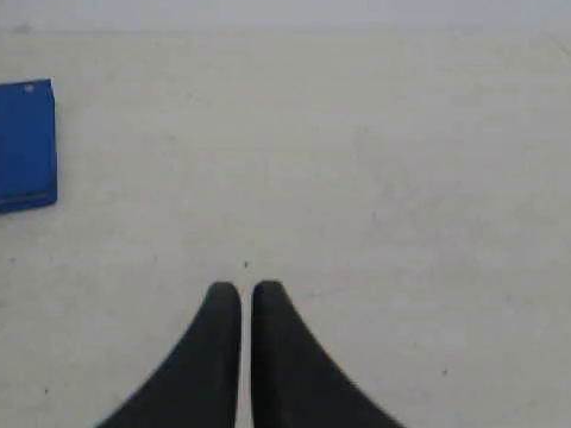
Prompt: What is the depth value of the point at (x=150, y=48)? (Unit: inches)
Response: 23.8 inches.

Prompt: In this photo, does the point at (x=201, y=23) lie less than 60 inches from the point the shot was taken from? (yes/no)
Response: Yes.

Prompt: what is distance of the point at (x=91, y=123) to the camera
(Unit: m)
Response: 0.492 metres.

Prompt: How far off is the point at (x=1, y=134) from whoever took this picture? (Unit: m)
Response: 0.441 metres.

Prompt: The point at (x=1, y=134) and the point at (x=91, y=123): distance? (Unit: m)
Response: 0.075 metres.

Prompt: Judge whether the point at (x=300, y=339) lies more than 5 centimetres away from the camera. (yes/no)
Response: Yes.

